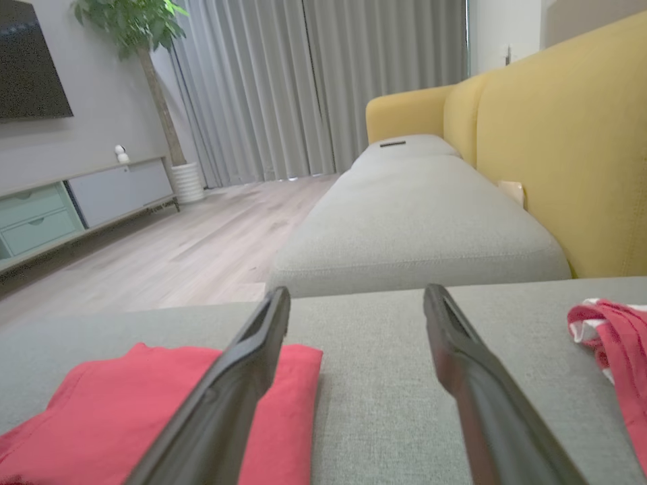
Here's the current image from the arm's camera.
What depth does the camera see point 344,323 at? Answer in a sentence.
Answer:
The camera is 34.2 cm from point 344,323.
For the log: distance between point 190,168 and point 387,389? Tell me briefly.
Answer:
352.4 cm or so.
Where in the image do you see a yellow backrest, and how far from the camera (in centimetres)?
Answer:
629,155, 41.4 cm
